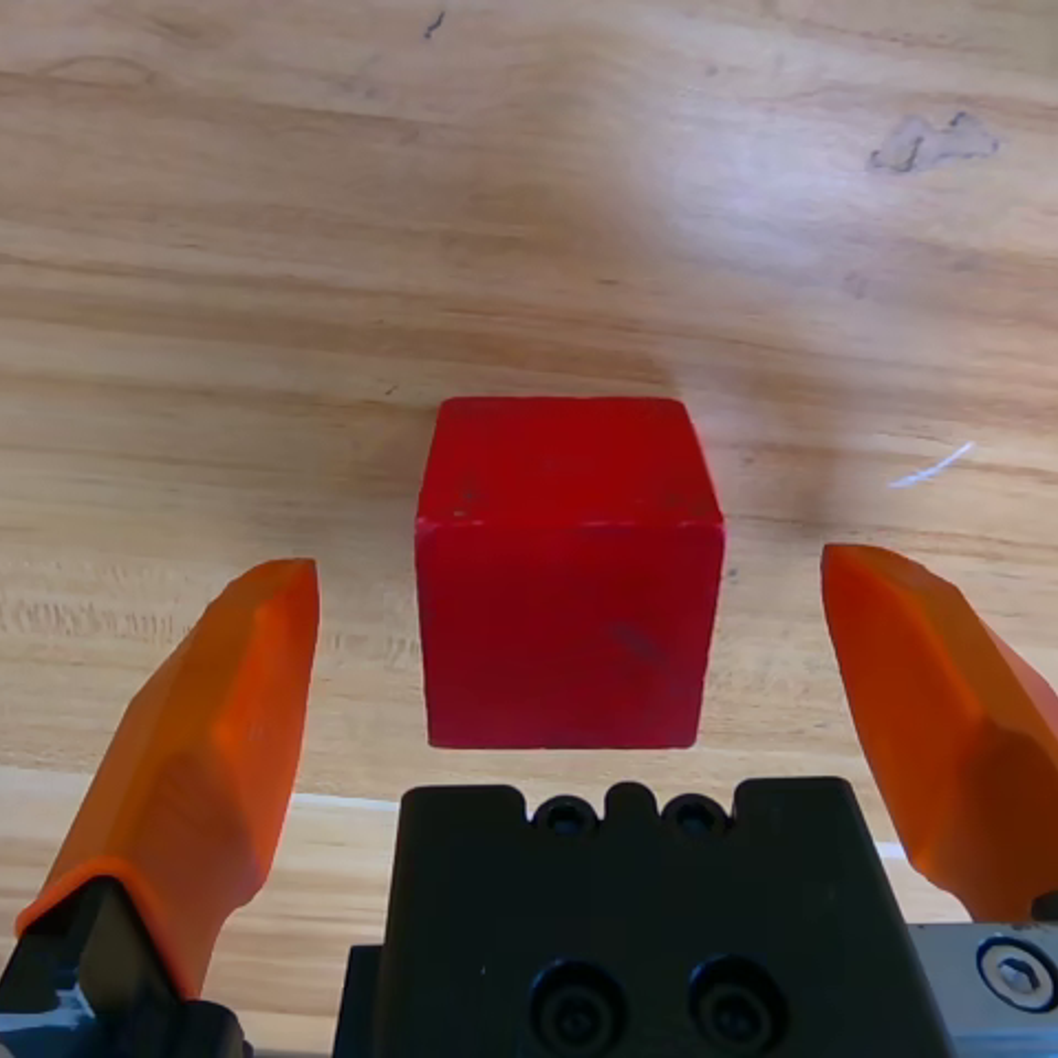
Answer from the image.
The red cube seen at x=571, y=534 has a width of 37 mm.
The z-distance from the camera to the red cube seen at x=571, y=534 is 105 mm.
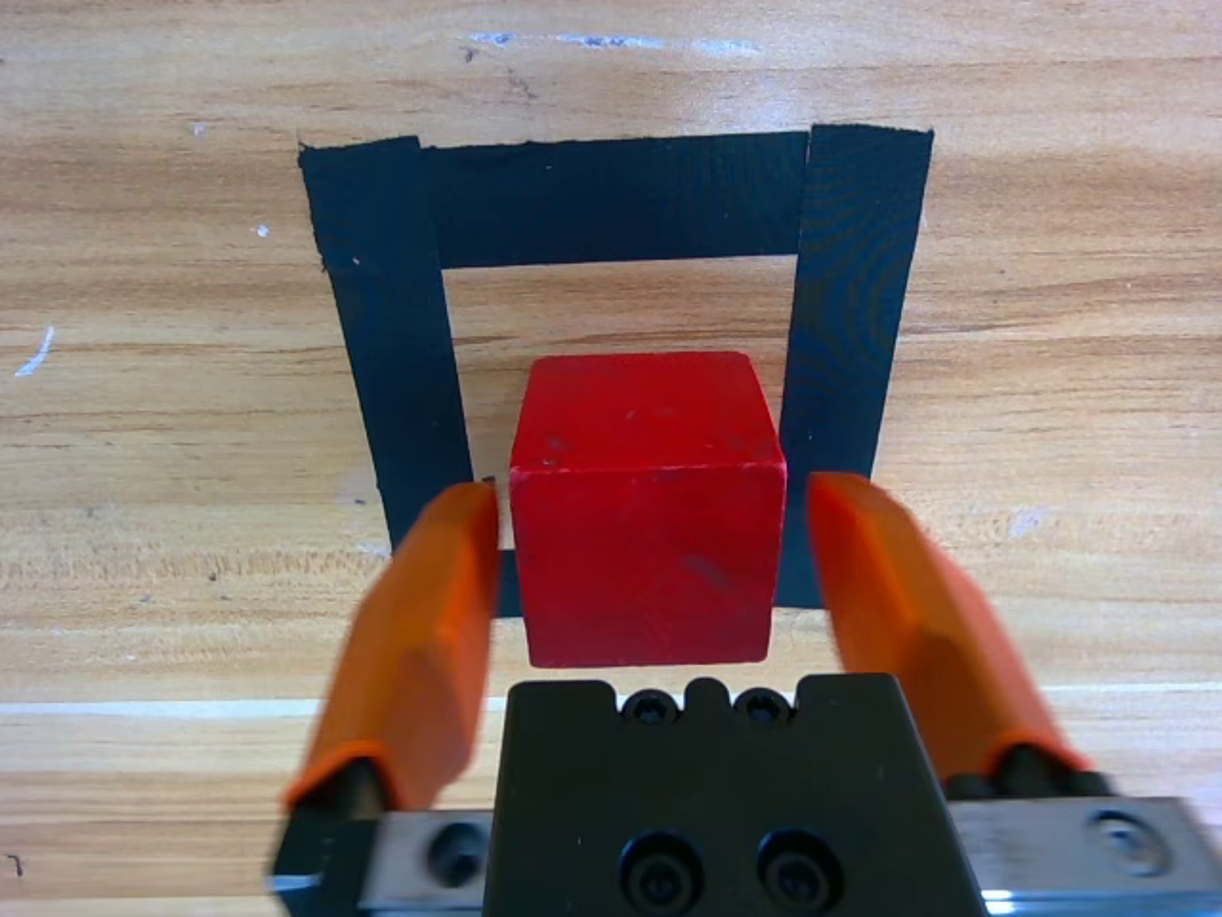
The z-distance from the camera to the red cube seen at x=646, y=463 is 106 mm.
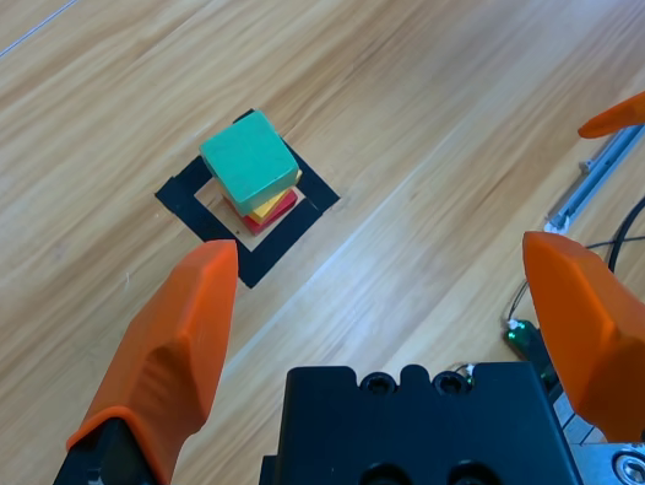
The z-distance from the camera to the teal-green cube seen at x=248, y=156 is 288 mm.
